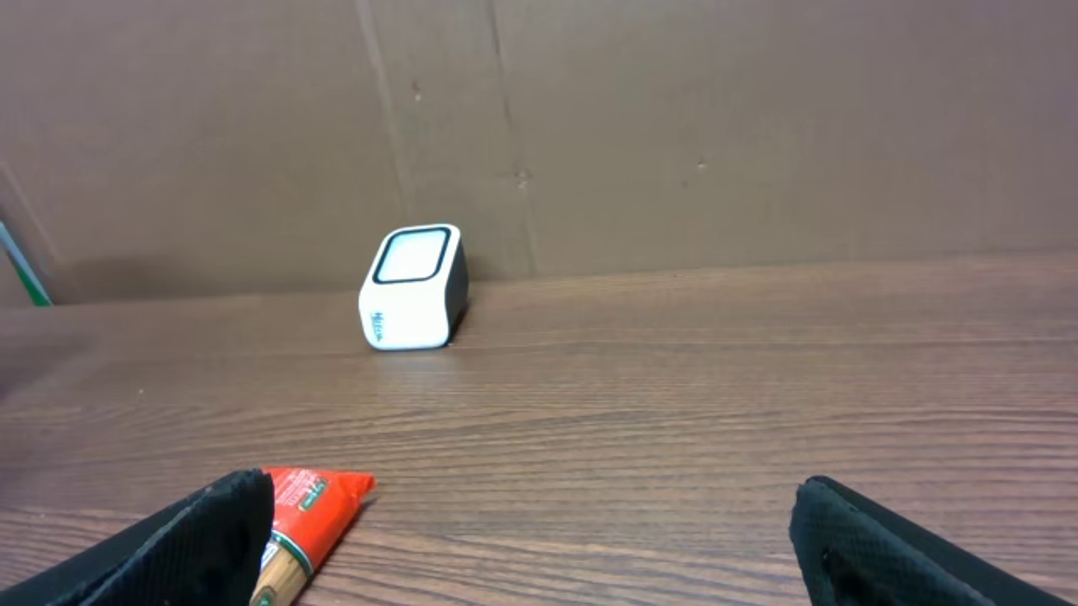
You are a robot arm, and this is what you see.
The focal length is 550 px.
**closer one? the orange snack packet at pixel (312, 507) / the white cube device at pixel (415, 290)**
The orange snack packet

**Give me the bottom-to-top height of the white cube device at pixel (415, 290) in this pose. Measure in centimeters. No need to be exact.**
9 cm

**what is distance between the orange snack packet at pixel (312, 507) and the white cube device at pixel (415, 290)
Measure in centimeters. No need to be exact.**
24 cm

